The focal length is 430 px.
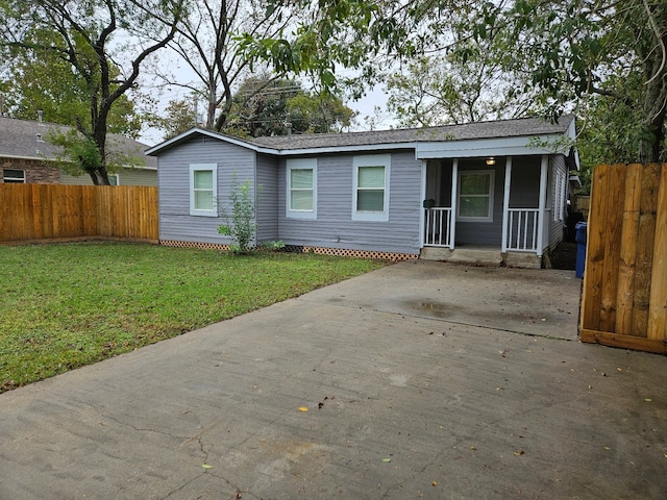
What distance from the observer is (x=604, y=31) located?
6555mm

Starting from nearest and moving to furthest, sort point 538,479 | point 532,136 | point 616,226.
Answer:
point 538,479 → point 616,226 → point 532,136

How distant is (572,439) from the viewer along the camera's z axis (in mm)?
2652

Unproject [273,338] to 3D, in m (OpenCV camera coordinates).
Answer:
(-0.65, 0.95, 4.65)

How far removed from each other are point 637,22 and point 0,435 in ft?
23.7

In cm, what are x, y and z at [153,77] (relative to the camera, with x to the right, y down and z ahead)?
(-877, -842, 2092)

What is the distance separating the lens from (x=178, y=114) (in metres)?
27.5

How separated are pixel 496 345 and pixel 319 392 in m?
2.12

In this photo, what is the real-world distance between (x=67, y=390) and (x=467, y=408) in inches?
120

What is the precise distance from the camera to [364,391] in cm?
334

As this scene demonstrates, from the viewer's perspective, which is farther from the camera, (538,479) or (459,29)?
(459,29)

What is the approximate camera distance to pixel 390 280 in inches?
318

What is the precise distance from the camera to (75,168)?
16.9 m

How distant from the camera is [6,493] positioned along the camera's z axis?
2.13 m

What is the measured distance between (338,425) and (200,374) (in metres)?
1.44

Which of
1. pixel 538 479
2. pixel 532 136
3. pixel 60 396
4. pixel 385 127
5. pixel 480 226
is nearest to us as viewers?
pixel 538 479

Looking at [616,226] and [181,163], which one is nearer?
[616,226]

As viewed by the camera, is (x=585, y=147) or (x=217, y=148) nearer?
(x=585, y=147)

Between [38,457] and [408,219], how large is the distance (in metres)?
9.43

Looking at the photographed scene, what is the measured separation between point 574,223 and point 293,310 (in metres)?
15.7

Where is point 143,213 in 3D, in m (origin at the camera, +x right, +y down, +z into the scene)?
(-6.38, -1.24, 14.38)

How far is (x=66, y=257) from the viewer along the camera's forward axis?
10.5 meters

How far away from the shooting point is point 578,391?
3350 millimetres
